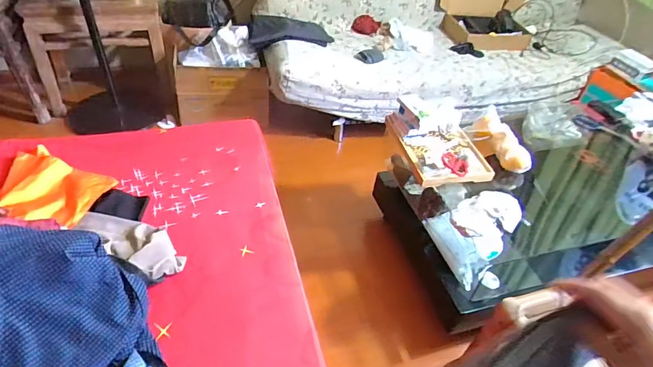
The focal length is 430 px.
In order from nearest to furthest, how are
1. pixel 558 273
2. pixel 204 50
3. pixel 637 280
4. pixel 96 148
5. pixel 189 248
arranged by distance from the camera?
pixel 189 248 → pixel 96 148 → pixel 637 280 → pixel 204 50 → pixel 558 273

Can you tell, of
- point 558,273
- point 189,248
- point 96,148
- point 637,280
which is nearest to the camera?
point 189,248

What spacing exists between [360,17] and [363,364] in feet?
5.728

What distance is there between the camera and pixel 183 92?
194.0 centimetres

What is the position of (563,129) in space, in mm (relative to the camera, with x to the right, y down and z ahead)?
(1231, -282, 2216)

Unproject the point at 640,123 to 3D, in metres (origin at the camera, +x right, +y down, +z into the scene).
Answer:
(1.389, -0.265, 1.882)

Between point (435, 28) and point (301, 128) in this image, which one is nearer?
point (301, 128)

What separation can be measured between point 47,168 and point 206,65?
1.019 m

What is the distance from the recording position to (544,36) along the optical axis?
2458 millimetres

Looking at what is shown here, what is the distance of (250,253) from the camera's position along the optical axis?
2.922 ft

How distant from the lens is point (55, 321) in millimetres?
655

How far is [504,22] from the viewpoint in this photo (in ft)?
7.959

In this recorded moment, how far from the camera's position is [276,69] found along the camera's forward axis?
5.886ft

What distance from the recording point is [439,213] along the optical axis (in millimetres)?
1296

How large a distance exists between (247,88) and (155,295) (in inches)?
53.59

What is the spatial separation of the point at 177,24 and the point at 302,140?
2.711 ft

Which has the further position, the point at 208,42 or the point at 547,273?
the point at 547,273

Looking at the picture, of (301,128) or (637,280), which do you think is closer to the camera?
(637,280)

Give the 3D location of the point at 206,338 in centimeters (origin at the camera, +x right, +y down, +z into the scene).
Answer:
(-21.1, 27.2, 74.7)

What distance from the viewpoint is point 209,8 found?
2.059 meters

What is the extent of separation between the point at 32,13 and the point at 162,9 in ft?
1.785

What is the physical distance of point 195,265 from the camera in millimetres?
851

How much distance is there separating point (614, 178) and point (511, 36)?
94.0cm
